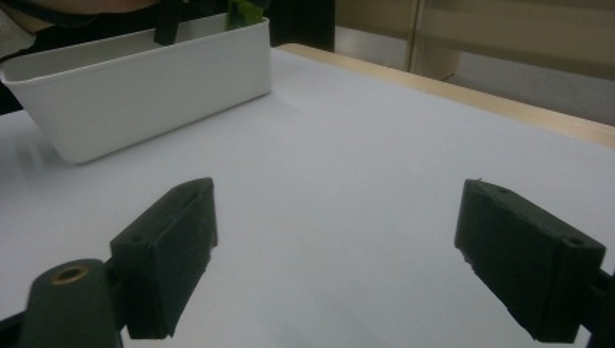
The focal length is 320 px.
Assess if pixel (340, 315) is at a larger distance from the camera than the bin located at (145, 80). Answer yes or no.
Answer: no
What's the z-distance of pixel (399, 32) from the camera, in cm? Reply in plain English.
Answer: Pixel (399, 32) sits about 172.2 cm away.
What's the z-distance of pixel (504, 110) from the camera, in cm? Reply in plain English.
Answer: Roughly 41.3 cm from the viewpoint.
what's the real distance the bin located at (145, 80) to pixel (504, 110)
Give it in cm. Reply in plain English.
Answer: Somewhere around 43.7 cm.
